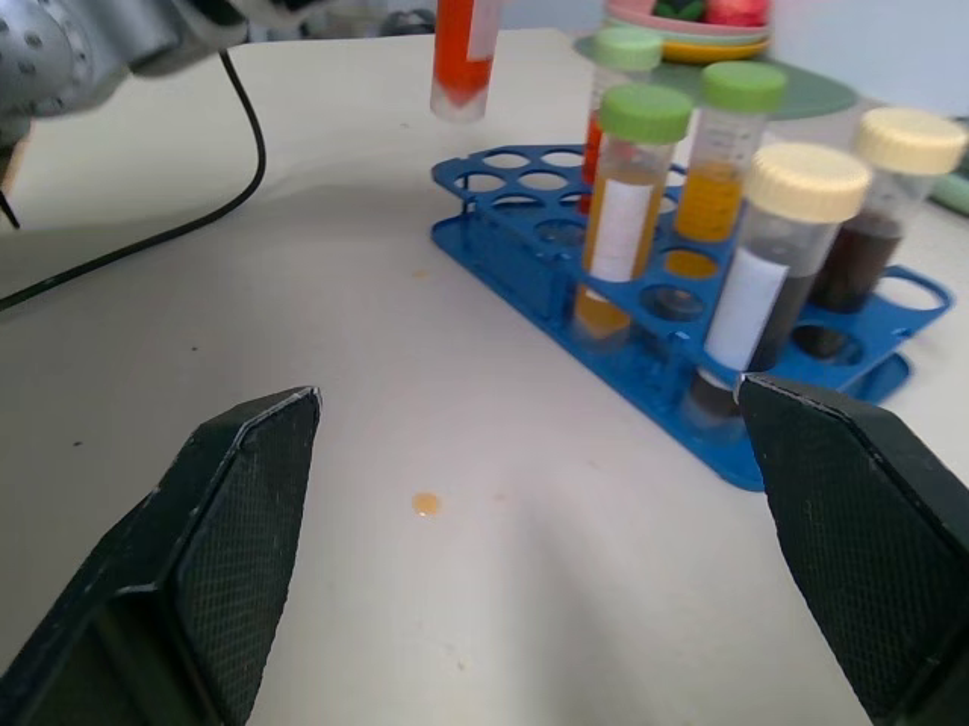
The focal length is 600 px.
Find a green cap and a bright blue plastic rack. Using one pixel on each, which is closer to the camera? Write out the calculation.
Green cap: at (644, 114), depth ≈ 21.1 cm
Bright blue plastic rack: at (517, 235), depth ≈ 29.2 cm
Compare the depths: 21.1 < 29.2
Closer to the camera: green cap
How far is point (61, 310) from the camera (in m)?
0.30
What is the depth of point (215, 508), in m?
0.06
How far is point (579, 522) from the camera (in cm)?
22.0
